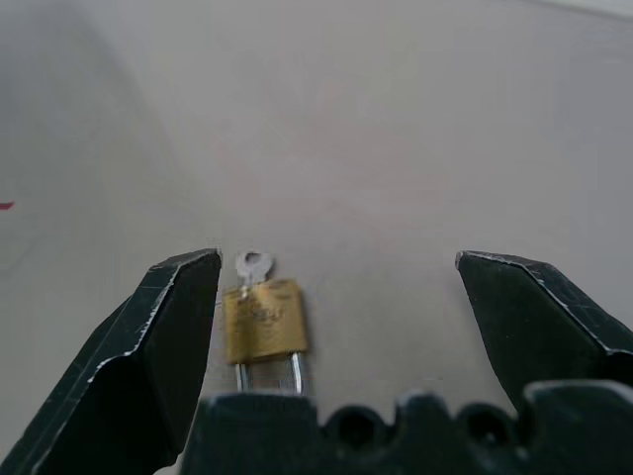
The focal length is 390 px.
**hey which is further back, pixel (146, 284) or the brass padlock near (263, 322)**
brass padlock near (263, 322)

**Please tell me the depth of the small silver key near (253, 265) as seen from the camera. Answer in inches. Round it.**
5

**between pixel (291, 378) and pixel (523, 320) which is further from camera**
pixel (291, 378)

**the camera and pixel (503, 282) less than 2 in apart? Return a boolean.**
False

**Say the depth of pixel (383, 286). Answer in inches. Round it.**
5

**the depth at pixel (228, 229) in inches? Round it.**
5

